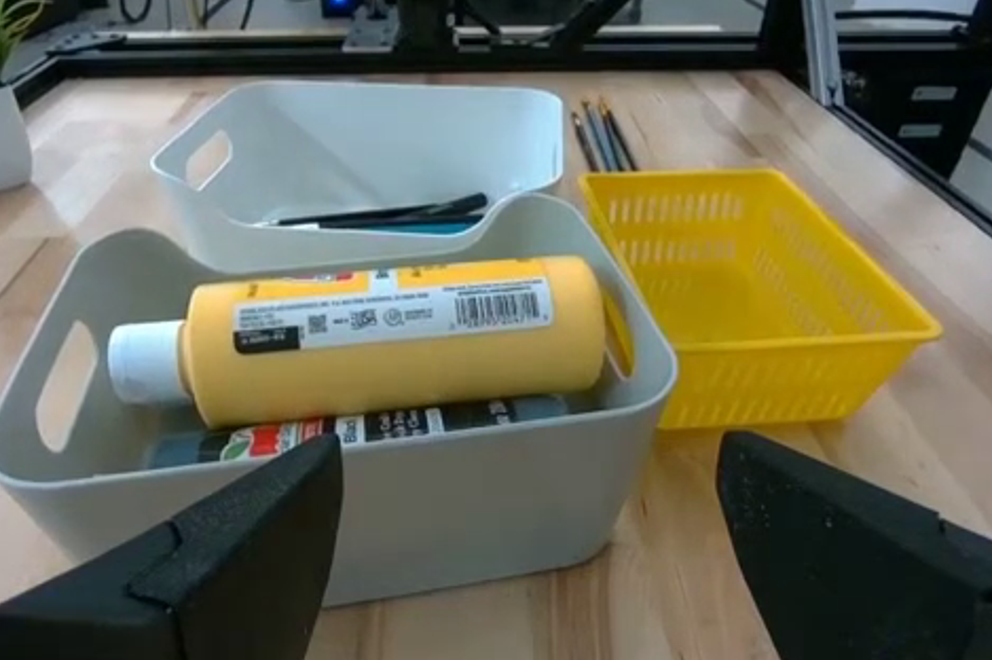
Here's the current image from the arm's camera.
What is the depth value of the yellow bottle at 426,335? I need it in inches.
8.7 inches.
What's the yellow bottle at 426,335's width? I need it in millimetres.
46 millimetres.
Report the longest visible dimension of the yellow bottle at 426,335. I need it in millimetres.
163 millimetres.
